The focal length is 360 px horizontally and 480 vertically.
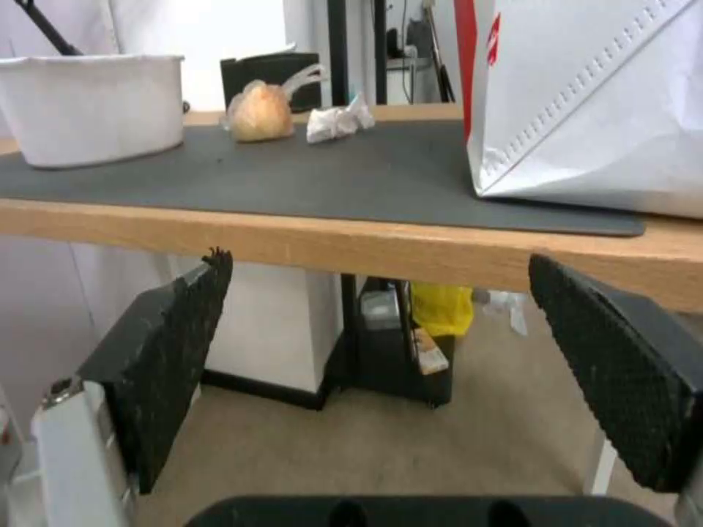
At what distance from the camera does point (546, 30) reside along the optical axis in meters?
0.213

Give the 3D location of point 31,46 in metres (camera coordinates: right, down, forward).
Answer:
(-0.946, -0.477, 1.052)

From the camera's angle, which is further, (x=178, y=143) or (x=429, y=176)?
(x=178, y=143)

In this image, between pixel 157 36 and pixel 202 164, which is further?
pixel 157 36

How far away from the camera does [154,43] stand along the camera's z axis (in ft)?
3.388

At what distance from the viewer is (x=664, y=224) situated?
0.206 meters

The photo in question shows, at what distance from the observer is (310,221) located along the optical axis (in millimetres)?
250

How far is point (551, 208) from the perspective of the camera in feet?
0.764

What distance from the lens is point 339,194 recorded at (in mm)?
291

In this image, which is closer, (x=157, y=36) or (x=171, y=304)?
(x=171, y=304)

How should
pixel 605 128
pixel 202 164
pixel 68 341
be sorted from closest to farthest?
pixel 605 128 → pixel 202 164 → pixel 68 341

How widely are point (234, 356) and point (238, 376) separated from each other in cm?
5.8

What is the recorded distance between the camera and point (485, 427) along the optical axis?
112.3cm

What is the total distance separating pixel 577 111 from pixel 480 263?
90 millimetres

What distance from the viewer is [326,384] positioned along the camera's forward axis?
4.074 feet

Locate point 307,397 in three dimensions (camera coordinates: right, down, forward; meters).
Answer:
(-0.149, 0.340, 1.197)

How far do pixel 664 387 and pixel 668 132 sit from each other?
6.89 inches

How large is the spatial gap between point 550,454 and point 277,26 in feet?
3.899

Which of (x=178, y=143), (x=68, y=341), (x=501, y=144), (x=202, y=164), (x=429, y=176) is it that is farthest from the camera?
(x=68, y=341)

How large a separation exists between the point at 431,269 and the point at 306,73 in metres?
0.421

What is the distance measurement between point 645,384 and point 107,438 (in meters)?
0.110

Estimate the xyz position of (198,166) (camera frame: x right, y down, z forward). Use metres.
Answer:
(-0.177, -0.082, 0.408)

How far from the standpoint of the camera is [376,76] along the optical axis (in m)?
1.540
